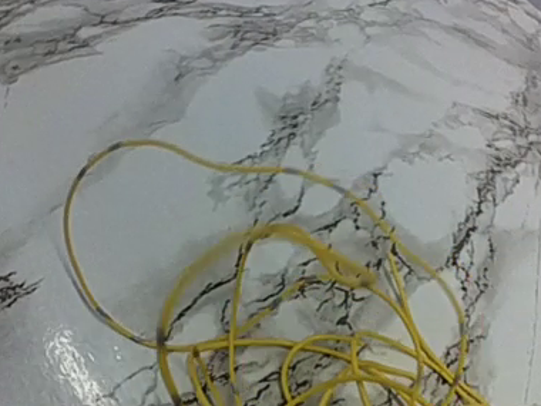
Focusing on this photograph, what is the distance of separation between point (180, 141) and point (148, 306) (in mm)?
73

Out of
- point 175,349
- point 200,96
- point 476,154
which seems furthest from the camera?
point 476,154

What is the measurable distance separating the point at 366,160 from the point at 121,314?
12.8 cm

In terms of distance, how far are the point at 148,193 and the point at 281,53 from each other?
0.384 feet

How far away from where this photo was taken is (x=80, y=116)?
0.19m

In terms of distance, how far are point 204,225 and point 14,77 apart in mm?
114

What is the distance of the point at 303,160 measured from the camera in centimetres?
20.6

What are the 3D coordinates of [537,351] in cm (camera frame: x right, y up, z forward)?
(11.6, -6.3, 17.9)

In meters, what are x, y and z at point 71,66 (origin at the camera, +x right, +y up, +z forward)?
(-0.092, 0.064, 0.204)

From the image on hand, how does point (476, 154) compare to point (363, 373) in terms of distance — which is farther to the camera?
point (476, 154)

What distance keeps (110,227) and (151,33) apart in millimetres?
117

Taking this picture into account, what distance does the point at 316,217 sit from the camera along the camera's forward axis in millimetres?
189

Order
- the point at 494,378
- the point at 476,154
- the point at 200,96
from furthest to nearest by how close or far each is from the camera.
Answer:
the point at 476,154 → the point at 200,96 → the point at 494,378

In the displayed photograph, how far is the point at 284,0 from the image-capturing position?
0.29 meters

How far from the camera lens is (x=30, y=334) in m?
0.13

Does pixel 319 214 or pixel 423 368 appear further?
pixel 319 214

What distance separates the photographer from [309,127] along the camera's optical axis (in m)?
0.22

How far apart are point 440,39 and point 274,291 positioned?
0.25 meters

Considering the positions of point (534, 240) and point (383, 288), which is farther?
point (534, 240)

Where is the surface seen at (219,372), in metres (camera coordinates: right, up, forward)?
(-0.016, -0.052, 0.142)

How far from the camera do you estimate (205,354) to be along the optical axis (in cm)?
14.5

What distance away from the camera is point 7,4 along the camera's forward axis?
0.22m

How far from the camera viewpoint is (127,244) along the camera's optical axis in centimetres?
16.0
